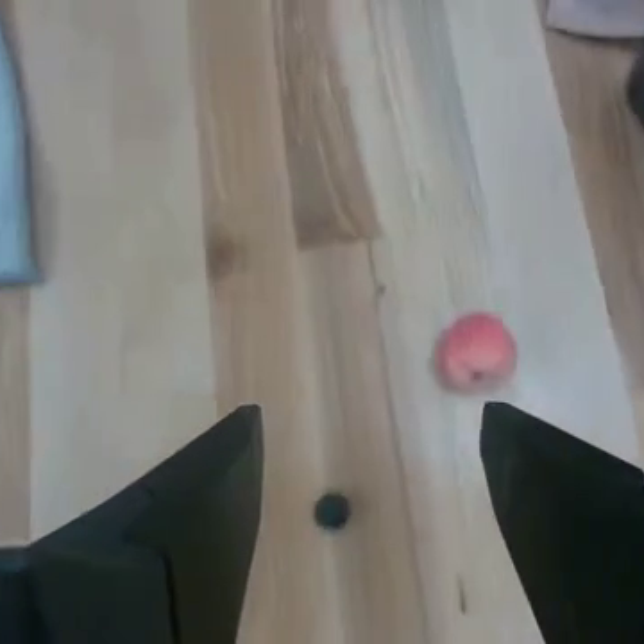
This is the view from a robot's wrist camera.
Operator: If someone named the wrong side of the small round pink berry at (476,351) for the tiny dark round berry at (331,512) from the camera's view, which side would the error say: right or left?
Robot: right
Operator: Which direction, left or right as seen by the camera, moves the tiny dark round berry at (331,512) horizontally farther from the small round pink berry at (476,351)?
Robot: left
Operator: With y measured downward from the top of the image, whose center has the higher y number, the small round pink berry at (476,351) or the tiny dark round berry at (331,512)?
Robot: the tiny dark round berry
